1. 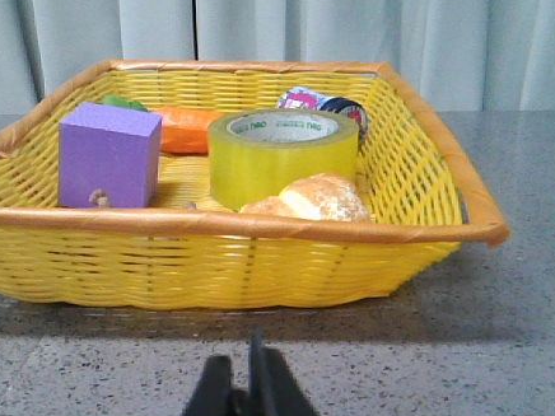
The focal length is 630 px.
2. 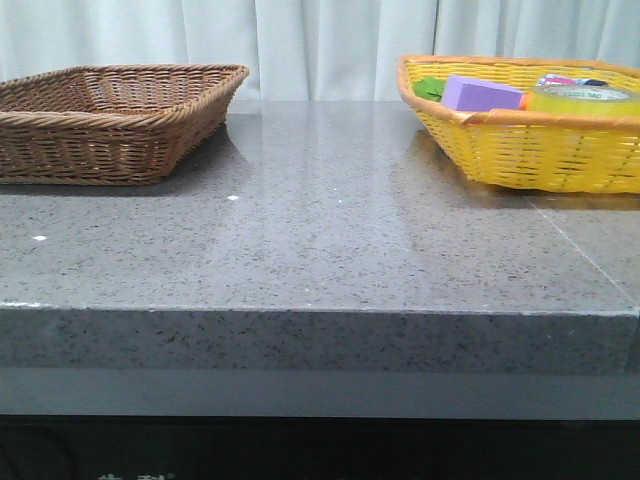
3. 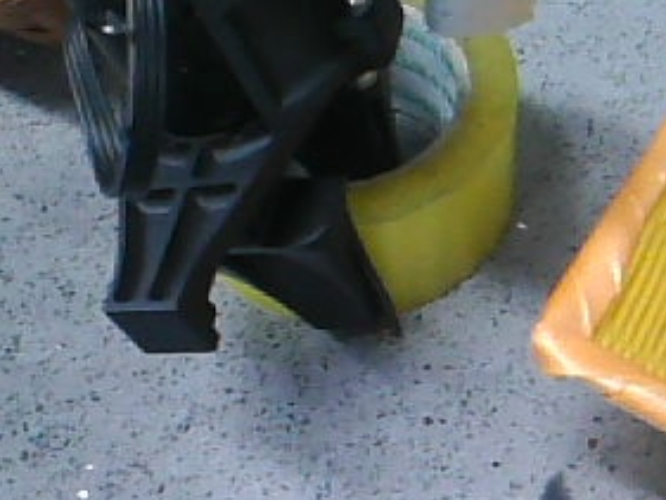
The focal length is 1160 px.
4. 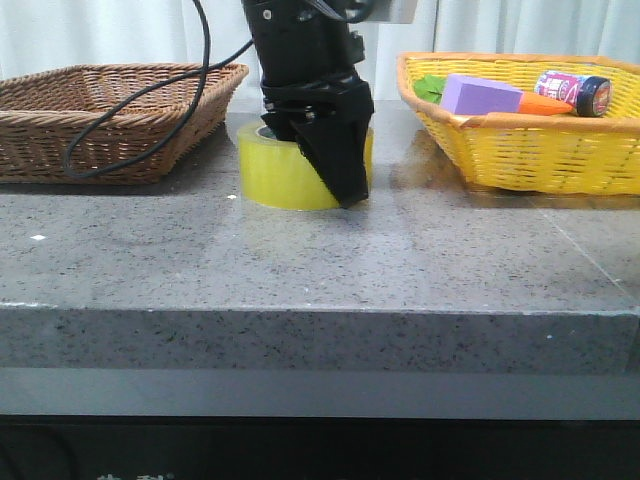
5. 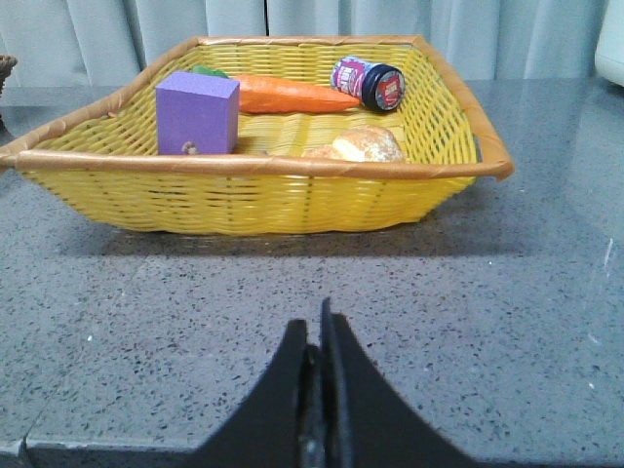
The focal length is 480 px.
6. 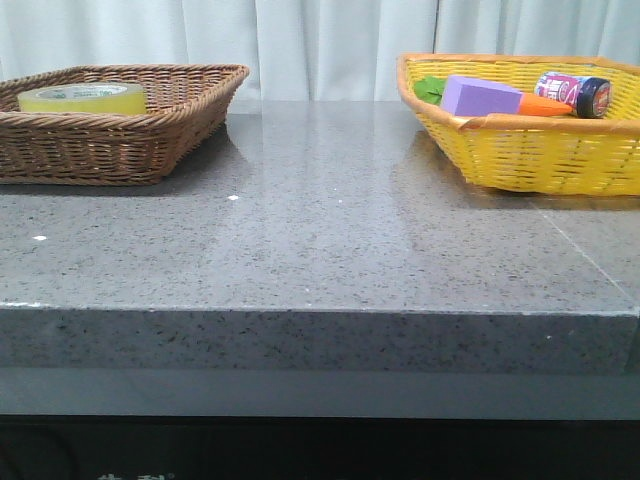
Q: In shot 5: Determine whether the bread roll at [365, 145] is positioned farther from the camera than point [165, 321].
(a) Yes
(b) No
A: a
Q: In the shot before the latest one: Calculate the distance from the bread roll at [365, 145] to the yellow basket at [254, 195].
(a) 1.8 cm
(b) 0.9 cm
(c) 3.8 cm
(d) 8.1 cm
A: d
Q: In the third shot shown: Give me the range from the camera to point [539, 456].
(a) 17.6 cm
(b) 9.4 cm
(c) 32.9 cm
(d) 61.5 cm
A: c
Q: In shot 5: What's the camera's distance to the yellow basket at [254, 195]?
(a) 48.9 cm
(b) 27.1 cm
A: b
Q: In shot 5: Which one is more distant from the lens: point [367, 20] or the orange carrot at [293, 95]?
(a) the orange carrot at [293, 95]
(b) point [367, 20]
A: b
